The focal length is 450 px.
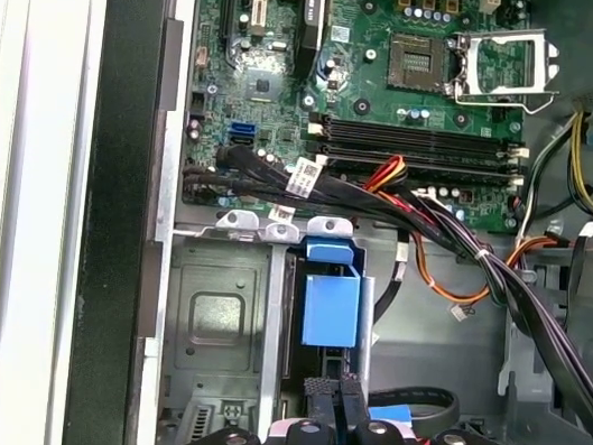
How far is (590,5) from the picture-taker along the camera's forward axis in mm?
278

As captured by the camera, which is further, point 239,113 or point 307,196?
point 239,113

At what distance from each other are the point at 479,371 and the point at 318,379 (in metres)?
0.217

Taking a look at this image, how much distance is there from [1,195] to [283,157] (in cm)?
19.1

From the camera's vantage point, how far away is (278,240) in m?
0.163

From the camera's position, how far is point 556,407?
0.890 feet

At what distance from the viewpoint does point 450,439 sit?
0.347 feet

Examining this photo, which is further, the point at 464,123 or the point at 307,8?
the point at 464,123

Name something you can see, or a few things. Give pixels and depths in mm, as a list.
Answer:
- disk (331, 308): 164 mm

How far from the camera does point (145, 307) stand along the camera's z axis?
14.6 centimetres

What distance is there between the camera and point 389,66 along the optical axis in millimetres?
315

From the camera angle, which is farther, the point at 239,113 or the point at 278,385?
the point at 239,113

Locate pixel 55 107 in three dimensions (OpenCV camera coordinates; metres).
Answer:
(-0.165, -0.079, 0.306)

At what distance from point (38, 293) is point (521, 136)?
1.183ft

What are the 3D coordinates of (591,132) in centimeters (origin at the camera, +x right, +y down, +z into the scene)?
(23.3, -7.1, 34.3)

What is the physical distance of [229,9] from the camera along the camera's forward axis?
29.9cm

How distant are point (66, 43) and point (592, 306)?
0.375m

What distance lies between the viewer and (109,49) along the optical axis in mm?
143
